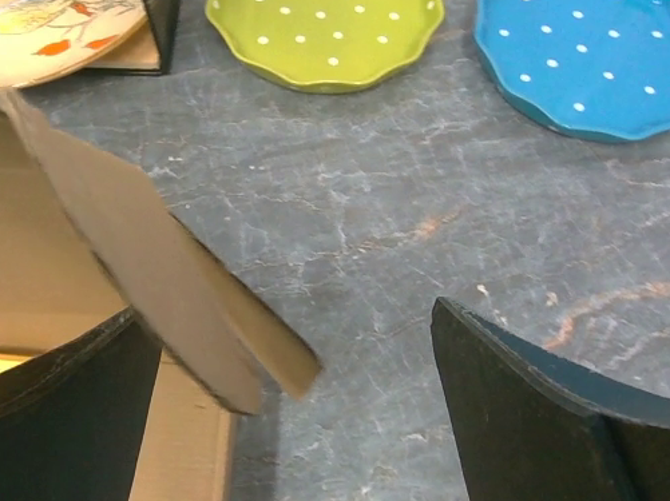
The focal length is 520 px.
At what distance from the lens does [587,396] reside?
0.082m

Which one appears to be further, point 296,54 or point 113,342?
point 296,54

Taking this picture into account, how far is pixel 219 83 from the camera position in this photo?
0.409 metres

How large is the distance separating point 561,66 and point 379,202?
0.646 ft

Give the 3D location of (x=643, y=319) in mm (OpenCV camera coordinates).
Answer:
(207, 46, 362)

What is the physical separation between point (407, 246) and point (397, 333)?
0.204ft

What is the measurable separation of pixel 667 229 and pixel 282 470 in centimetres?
31.9

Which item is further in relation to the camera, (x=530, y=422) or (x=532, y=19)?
(x=532, y=19)

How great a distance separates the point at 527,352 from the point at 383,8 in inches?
15.94

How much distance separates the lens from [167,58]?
405 millimetres

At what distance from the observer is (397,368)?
0.336 metres

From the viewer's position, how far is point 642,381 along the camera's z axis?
13.63 inches

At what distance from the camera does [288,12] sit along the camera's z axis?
0.430 metres

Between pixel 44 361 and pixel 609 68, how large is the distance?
1.537 feet

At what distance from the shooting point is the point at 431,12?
16.89 inches

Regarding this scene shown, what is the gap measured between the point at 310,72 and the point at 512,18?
0.600 ft

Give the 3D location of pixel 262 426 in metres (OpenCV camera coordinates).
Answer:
(-0.044, 0.106, 0.316)

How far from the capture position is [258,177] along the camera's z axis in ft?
1.247

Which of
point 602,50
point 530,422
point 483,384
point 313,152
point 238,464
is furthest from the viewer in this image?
point 602,50

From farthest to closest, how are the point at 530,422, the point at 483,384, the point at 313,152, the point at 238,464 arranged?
1. the point at 313,152
2. the point at 238,464
3. the point at 483,384
4. the point at 530,422

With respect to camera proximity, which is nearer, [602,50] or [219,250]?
[219,250]

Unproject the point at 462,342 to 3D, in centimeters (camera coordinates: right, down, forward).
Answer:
(2.9, 2.1, 12.4)

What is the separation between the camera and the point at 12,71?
0.362 m
